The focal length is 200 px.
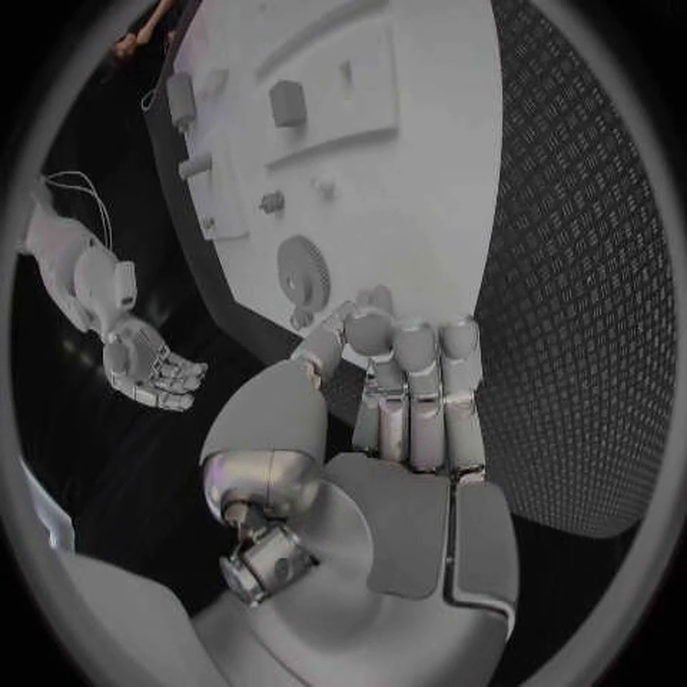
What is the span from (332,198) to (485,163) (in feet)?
0.31

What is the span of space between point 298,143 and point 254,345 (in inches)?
14.91

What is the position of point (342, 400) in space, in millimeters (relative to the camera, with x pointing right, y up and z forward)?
(-5, -64, 278)

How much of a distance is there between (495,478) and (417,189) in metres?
0.25

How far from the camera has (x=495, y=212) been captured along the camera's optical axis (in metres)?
0.07

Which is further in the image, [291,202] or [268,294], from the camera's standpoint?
[268,294]

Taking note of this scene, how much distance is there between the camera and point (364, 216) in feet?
0.38

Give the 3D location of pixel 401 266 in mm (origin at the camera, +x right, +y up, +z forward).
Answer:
(36, 40, 119)

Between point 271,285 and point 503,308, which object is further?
point 271,285

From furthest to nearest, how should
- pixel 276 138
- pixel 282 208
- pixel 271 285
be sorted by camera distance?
1. pixel 271 285
2. pixel 282 208
3. pixel 276 138

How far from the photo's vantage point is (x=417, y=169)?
8.2 centimetres

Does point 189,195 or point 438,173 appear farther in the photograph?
point 189,195

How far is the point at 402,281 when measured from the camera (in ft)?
0.41

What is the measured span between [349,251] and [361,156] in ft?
0.18

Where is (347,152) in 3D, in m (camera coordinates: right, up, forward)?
(0.000, 0.093, 0.096)

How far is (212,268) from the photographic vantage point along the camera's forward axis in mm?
345

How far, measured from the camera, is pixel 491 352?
11.2 centimetres

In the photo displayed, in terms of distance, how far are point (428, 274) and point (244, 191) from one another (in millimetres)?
188

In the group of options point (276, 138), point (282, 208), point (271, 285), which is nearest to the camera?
point (276, 138)

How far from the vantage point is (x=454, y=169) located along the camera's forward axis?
7.2 cm

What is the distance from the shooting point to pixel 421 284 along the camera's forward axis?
0.12 m

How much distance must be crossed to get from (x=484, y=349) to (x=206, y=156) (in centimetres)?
29.3

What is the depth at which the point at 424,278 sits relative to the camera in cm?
11.4
